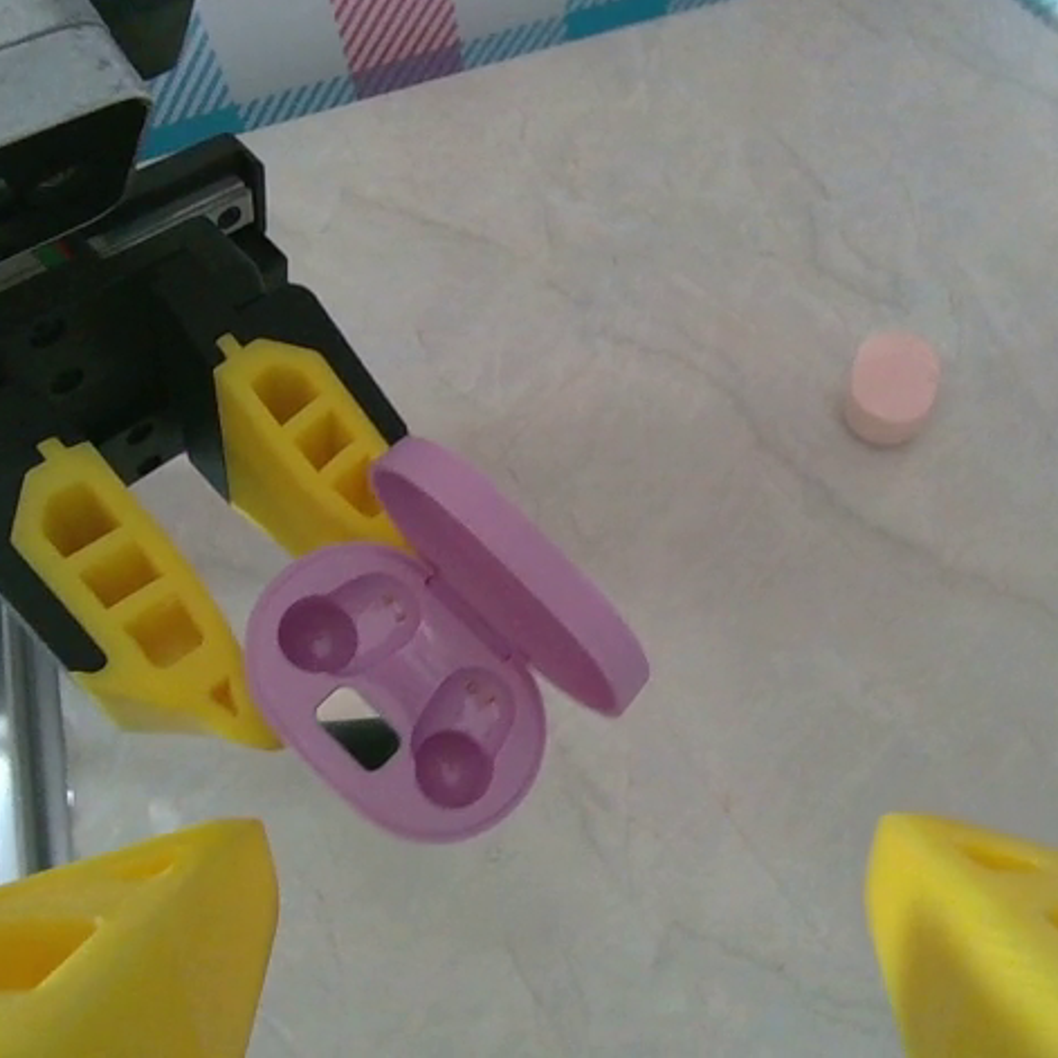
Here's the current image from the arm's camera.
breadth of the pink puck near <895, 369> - 4.1 centimetres.
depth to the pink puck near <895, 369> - 43.2 centimetres.
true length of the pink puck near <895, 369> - 5.9 centimetres.
